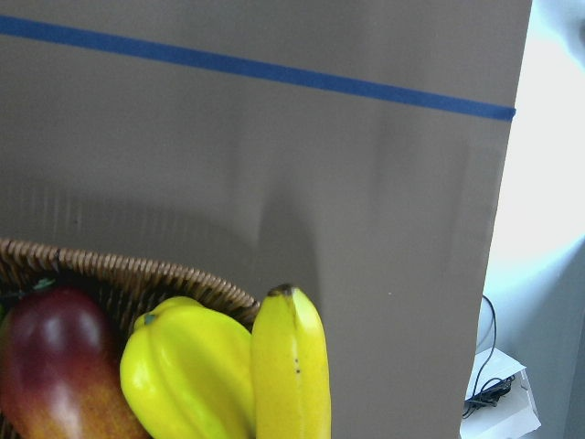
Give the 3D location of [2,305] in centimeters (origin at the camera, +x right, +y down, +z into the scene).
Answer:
(-16.1, 4.9, 23.3)

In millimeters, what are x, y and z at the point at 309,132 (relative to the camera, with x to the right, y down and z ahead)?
(11, -58, 284)

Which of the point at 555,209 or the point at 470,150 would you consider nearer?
the point at 470,150

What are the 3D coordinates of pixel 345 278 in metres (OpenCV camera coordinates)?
(0.037, 0.043, 0.302)

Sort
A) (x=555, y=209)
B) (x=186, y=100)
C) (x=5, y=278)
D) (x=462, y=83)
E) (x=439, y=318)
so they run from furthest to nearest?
(x=555, y=209) > (x=439, y=318) > (x=462, y=83) > (x=186, y=100) > (x=5, y=278)

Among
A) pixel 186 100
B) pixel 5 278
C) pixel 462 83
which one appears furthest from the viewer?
pixel 462 83

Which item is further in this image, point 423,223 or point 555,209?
point 555,209

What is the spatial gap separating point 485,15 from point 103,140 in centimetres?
27.5

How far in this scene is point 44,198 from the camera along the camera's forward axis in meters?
0.254

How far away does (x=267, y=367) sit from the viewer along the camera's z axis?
20.4cm

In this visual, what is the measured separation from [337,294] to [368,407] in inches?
3.70

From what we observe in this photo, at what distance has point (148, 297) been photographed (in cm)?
26.0

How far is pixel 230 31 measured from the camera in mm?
265

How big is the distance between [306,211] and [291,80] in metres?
0.088

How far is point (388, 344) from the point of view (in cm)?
31.7

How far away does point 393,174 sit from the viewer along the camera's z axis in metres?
0.301

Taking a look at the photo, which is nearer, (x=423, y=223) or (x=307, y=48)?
(x=307, y=48)

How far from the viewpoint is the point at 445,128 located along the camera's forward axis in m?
0.305

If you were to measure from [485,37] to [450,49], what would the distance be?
30 millimetres

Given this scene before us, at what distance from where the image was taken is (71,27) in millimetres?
246

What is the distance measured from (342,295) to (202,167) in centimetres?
13.3

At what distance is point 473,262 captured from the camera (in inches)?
12.74

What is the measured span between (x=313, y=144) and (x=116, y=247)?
0.472 ft
